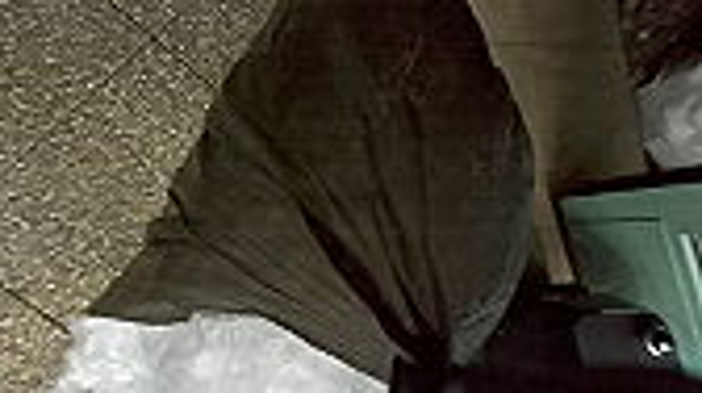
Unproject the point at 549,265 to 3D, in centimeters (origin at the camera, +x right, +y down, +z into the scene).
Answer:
(53.0, 18.5, 100.8)

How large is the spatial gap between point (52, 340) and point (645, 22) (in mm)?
1871

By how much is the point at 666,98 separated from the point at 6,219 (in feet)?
5.924

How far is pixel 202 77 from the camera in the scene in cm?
86.9

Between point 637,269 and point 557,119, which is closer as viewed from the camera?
point 637,269

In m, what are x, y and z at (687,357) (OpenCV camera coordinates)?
(0.679, 0.326, 0.761)

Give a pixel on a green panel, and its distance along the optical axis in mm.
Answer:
(633, 236), 834 mm

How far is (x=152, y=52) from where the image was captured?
33.58 inches

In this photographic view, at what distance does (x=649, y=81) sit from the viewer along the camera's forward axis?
50.07 inches

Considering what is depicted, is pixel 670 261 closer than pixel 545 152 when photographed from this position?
Yes

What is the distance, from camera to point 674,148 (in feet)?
4.004

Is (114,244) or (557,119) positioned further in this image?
(557,119)

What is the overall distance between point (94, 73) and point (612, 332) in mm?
1172

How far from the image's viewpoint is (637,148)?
1.178 meters

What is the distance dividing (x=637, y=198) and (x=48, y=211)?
122.1 centimetres

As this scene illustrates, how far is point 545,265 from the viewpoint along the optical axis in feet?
3.296

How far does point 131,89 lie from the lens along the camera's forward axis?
0.829 meters

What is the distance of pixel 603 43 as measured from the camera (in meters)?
1.206

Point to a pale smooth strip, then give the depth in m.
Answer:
[570,98], 1.132 m
